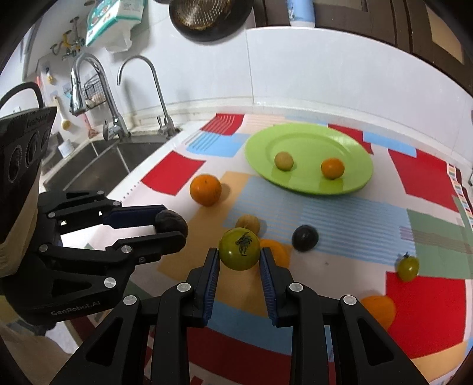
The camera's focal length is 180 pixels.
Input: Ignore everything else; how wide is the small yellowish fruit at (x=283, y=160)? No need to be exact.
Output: About 3 centimetres.
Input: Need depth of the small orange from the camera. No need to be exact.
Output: About 22 centimetres.
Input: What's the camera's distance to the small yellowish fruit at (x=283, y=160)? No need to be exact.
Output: About 25 centimetres.
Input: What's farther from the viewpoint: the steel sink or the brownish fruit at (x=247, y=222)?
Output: The steel sink.
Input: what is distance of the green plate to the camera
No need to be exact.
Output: About 26 centimetres.
